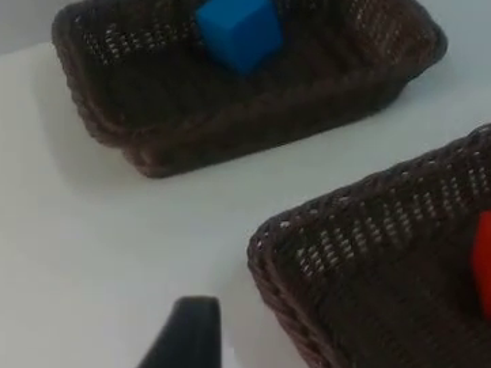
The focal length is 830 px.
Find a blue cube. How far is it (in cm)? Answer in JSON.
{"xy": [238, 23], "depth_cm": 68.6}
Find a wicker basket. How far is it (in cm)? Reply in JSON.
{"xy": [150, 94], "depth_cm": 70.5}
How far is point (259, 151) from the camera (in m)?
0.670
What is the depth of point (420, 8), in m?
0.696
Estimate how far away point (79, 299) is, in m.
0.574
